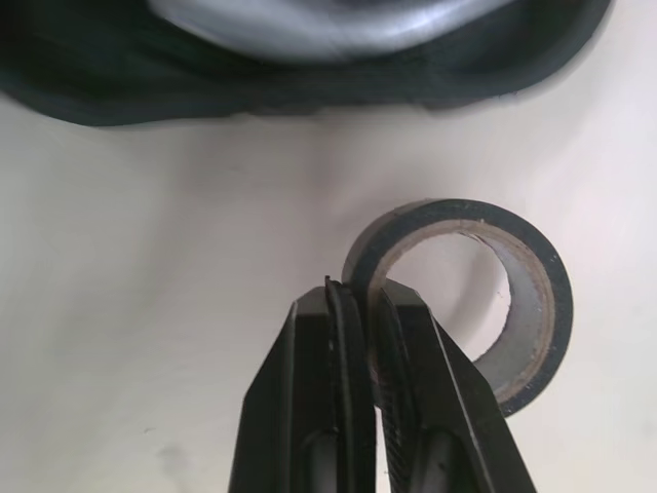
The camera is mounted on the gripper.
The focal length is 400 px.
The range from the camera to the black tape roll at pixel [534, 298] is 0.094m.
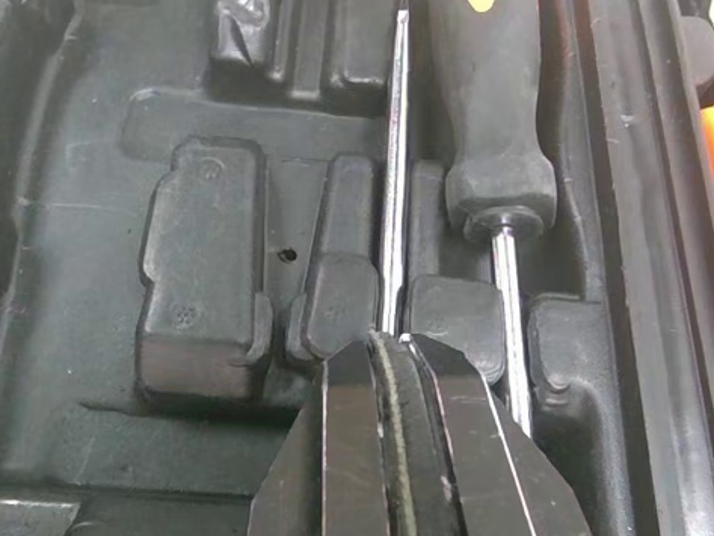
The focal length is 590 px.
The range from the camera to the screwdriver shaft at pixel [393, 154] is 0.128m.
